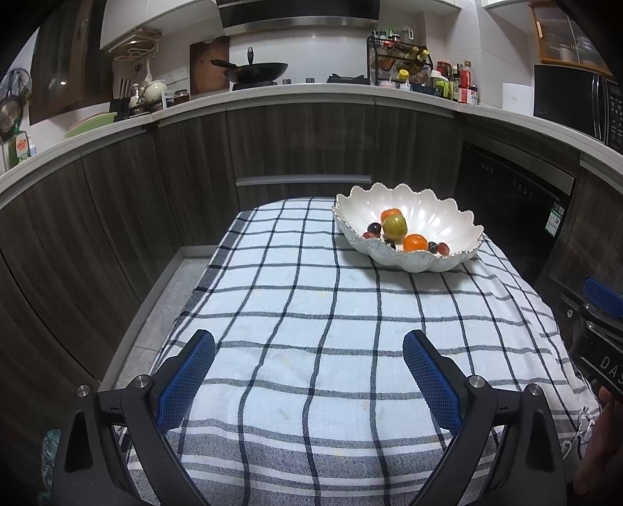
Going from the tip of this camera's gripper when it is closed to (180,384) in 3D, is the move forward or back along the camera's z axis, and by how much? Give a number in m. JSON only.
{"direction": "back", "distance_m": 0.060}

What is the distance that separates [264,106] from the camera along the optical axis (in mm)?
772

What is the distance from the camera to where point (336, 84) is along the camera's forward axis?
69.6cm

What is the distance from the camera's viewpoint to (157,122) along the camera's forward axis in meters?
0.77

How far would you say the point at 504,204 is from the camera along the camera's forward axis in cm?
58.7

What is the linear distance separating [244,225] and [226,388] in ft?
1.17

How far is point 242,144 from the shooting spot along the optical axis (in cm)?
86.9

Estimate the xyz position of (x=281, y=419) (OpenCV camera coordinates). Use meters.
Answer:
(-0.025, 0.147, 0.192)

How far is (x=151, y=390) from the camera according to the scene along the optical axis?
0.198 ft

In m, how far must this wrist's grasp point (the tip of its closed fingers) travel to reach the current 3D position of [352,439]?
0.14

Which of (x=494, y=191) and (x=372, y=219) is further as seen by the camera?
(x=494, y=191)

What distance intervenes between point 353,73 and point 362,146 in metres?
0.69

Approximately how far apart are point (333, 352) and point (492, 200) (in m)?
0.82

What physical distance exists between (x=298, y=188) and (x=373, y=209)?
56.5 cm

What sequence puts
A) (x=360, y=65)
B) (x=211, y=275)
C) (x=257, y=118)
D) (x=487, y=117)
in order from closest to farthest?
(x=211, y=275) < (x=487, y=117) < (x=257, y=118) < (x=360, y=65)

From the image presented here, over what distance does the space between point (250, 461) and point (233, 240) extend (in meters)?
0.38

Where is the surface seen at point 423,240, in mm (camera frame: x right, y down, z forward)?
(194, -41, 369)

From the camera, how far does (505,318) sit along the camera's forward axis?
26.0 centimetres

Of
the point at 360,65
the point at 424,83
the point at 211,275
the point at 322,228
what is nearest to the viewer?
the point at 211,275

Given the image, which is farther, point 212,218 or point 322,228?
point 212,218

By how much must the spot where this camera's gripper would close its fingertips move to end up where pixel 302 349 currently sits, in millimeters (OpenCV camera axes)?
(-6, 61, 129)

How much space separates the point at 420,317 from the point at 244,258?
11.60 inches

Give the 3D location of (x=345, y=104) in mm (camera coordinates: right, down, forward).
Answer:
(144, -617, 762)

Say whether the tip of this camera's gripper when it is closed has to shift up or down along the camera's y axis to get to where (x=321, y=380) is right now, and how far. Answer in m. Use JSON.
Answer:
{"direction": "down", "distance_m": 0.085}

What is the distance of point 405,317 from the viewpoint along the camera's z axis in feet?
0.95

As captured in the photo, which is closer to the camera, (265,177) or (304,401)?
(304,401)

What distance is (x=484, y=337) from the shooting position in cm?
24.6
